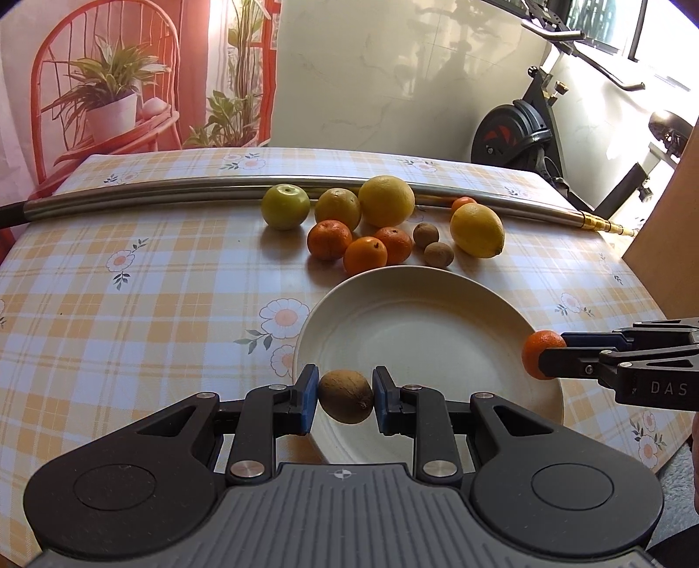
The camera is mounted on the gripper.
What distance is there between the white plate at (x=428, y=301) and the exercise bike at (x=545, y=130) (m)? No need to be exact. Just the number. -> 1.10
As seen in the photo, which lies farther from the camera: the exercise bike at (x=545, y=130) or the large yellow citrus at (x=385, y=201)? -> exercise bike
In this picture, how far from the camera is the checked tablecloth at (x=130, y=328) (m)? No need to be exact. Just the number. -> 0.22
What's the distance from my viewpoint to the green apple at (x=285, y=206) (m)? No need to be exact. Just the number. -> 0.29
